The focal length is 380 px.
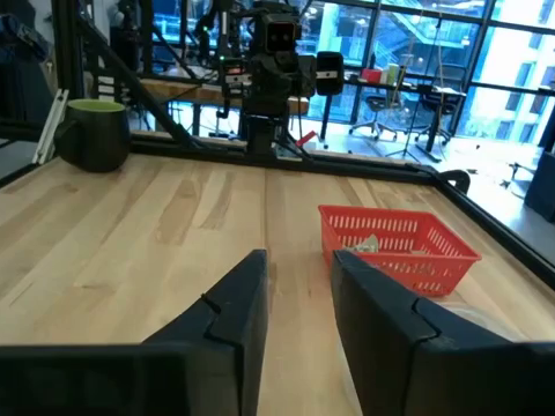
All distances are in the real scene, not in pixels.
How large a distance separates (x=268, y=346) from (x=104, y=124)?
0.436 metres

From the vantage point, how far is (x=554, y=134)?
11.393 ft

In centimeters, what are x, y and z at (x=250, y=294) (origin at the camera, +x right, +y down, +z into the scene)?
(-0.6, 1.7, 7.6)

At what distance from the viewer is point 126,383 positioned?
3.5 cm

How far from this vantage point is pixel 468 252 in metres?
0.403

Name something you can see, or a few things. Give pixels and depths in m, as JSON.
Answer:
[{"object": "mug", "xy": [95, 133], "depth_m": 0.566}]

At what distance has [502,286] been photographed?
1.475 feet

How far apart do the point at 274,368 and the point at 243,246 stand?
18.5cm

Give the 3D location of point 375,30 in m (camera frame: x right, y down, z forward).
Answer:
(0.966, -1.758, 3.737)

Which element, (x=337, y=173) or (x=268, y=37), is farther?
(x=337, y=173)

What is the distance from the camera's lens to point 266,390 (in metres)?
0.273

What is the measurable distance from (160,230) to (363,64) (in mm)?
3844

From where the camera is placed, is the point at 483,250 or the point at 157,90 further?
the point at 157,90

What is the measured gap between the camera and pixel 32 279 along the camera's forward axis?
350 millimetres

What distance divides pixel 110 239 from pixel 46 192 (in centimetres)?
17.3

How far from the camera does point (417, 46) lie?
377.1cm

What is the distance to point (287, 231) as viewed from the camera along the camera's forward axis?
0.510 metres

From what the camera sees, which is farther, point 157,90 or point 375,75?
point 375,75
